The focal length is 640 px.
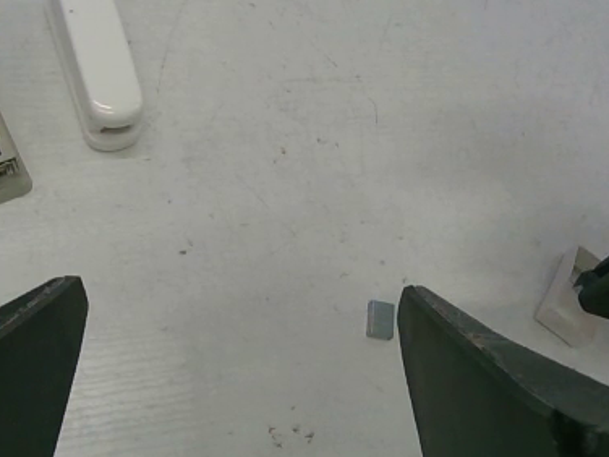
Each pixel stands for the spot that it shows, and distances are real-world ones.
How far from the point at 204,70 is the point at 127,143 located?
0.07 m

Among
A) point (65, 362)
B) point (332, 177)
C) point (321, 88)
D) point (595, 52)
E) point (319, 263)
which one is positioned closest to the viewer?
point (65, 362)

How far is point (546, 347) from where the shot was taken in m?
0.36

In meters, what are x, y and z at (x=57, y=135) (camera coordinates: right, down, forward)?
(-0.128, -0.048, 0.321)

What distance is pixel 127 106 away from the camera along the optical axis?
0.985 ft

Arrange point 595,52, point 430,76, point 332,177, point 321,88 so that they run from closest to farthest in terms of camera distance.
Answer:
point 332,177 < point 321,88 < point 430,76 < point 595,52

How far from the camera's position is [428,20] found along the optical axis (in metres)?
0.44

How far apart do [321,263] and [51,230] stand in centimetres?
13.8

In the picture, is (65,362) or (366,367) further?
(366,367)

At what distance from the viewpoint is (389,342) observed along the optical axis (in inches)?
13.12

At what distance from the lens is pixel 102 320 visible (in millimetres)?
292

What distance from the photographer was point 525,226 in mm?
392

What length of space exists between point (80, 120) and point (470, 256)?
0.23 metres

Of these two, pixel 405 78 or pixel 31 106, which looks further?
pixel 405 78

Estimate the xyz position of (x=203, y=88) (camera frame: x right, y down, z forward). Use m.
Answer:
(-0.058, -0.080, 0.360)

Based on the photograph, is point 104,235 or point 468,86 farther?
point 468,86

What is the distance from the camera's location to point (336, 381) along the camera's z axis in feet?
1.04

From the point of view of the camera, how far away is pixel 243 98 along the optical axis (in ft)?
1.20

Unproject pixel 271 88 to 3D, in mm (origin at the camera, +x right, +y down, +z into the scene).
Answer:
(-20, -83, 375)

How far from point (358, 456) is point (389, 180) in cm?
15.4

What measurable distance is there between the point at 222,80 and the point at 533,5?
25.7cm

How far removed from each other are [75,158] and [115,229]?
0.04m

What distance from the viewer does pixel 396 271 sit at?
351 millimetres
